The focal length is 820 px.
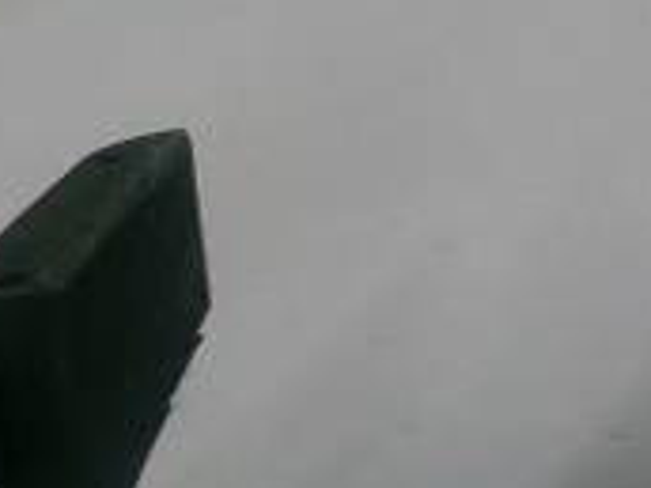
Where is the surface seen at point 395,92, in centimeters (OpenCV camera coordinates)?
(1.8, -3.9, 20.9)

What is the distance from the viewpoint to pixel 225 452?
0.529 feet

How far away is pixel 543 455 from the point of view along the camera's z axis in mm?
134

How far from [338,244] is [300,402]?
1.53 inches

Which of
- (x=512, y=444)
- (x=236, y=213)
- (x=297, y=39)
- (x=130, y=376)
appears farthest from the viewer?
(x=297, y=39)

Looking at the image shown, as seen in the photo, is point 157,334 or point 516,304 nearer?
point 157,334

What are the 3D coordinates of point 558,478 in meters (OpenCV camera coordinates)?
(0.038, 0.038, 0.131)

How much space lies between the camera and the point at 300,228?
0.191 m

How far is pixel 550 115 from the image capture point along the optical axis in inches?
7.17

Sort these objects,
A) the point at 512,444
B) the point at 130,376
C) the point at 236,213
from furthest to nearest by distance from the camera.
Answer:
the point at 236,213 → the point at 512,444 → the point at 130,376

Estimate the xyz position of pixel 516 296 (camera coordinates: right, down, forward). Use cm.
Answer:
(3.7, 1.0, 15.5)

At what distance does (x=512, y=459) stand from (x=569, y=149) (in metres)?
0.072

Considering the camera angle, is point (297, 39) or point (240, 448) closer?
point (240, 448)

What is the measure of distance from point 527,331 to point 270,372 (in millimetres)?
53

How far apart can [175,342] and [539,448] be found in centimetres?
6.7

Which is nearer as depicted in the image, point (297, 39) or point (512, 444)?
point (512, 444)

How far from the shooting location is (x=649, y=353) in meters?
0.137

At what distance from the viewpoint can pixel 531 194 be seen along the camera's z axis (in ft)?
0.558

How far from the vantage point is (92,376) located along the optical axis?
81 millimetres

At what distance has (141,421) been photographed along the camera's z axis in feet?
0.300

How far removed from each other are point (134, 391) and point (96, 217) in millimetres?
19

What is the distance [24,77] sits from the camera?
291mm

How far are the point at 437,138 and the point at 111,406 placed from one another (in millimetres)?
125
